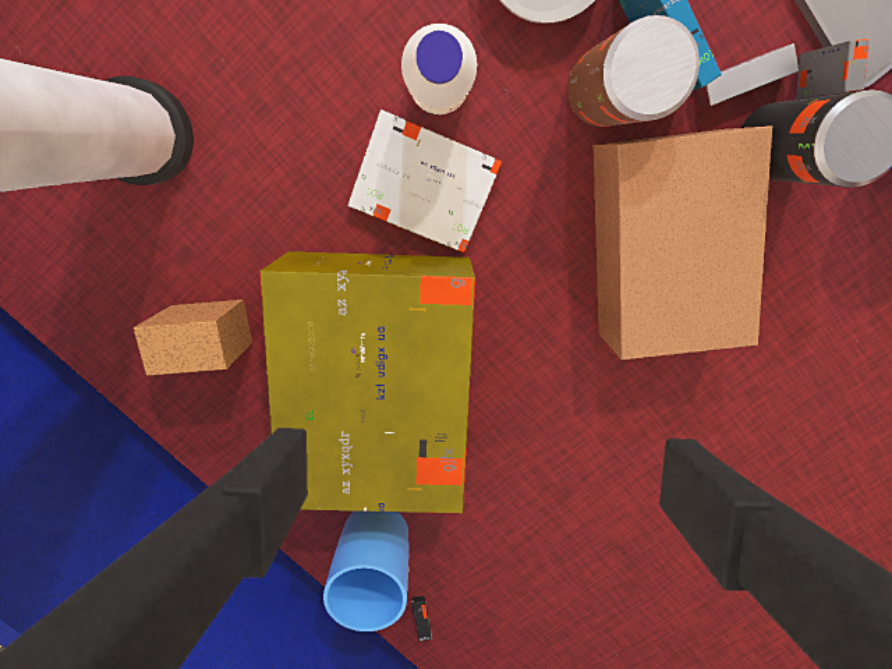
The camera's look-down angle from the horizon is 72°.
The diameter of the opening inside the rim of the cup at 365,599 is 0.07 m.
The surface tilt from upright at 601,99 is 0°.
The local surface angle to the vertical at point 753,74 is 90°.
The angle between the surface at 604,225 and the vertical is 0°.
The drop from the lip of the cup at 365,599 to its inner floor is 0.10 m.
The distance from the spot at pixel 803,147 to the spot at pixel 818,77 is 0.10 m.
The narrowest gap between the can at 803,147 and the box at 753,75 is 0.02 m.
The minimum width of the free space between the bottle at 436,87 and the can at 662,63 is 0.09 m.
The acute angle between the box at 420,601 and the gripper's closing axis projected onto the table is 80°.
